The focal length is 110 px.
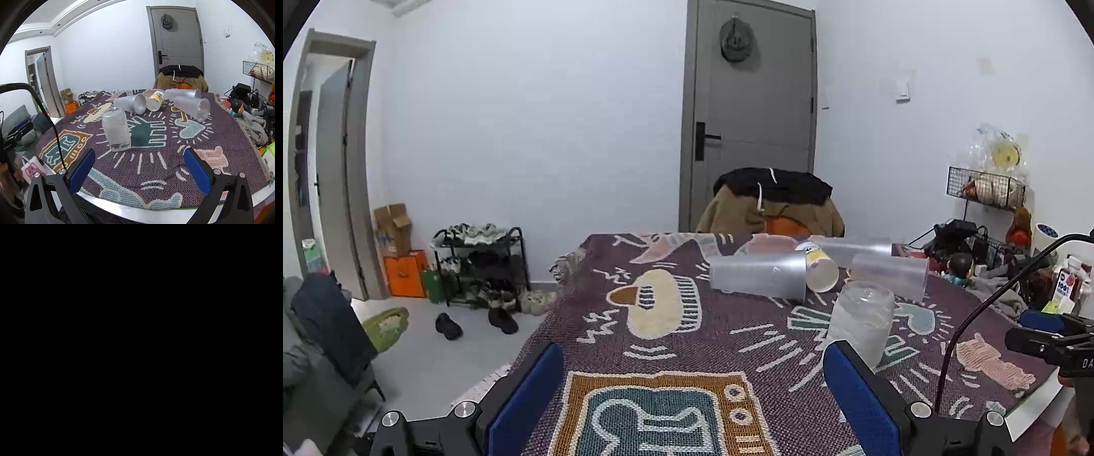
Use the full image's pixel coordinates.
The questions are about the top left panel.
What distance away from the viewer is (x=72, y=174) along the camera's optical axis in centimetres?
6.2

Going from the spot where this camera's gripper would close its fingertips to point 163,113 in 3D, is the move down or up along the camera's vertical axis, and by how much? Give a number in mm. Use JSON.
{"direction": "up", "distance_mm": 58}

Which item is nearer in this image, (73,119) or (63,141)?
(63,141)

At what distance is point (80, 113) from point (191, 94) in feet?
1.83

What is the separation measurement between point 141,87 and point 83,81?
4.358 feet

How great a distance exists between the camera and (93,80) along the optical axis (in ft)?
6.54

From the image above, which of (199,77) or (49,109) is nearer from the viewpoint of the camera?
(199,77)

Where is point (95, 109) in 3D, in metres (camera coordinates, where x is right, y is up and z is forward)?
(-0.242, 0.050, 0.559)

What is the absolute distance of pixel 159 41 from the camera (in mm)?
1400

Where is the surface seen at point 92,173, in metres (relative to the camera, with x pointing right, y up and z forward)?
(-0.114, -0.133, 0.213)

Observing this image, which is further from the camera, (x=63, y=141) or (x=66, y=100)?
(x=66, y=100)

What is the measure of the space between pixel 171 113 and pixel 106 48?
1.90 m

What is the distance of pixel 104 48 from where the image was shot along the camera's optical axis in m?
1.61

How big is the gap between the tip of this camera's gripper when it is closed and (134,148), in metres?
0.16

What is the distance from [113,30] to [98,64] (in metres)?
0.76

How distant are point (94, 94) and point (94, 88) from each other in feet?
0.74

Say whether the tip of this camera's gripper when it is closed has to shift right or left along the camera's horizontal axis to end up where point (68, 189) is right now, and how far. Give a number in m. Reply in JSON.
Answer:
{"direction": "left", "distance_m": 0.048}

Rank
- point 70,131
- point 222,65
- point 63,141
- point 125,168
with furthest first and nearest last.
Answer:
point 222,65
point 70,131
point 63,141
point 125,168

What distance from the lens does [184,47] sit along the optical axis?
137.0 centimetres

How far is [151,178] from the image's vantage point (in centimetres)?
19.4

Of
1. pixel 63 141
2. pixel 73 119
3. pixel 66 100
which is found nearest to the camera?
pixel 63 141

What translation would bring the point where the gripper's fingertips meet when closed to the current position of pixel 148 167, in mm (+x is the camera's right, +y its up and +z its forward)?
(19, -74, 91)

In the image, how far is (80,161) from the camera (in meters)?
0.08

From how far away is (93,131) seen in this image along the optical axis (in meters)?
0.37

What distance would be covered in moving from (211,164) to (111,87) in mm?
2087

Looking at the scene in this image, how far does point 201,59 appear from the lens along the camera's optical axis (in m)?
1.39

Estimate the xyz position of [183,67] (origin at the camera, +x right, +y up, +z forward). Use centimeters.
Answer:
(50.4, 57.7, 102.3)
